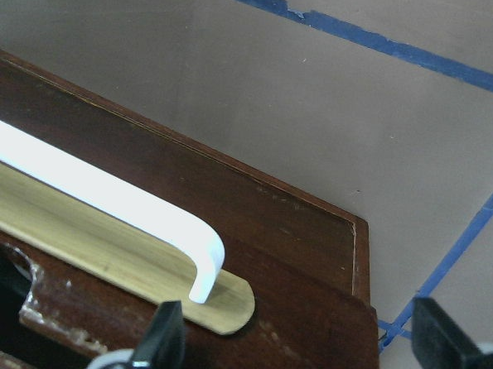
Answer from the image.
How far does the white handle sit from the gripper fingertips?
A. 12.6cm B. 3.8cm C. 6.9cm D. 2.1cm
=> A. 12.6cm
